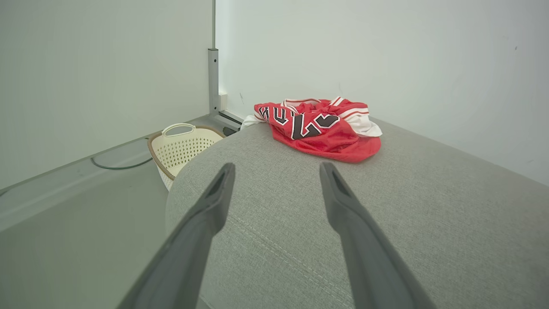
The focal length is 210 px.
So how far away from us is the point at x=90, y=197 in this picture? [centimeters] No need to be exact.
Close to 64 centimeters.
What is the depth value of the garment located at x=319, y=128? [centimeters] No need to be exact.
That's 36 centimeters.
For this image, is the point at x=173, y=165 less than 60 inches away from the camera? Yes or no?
yes
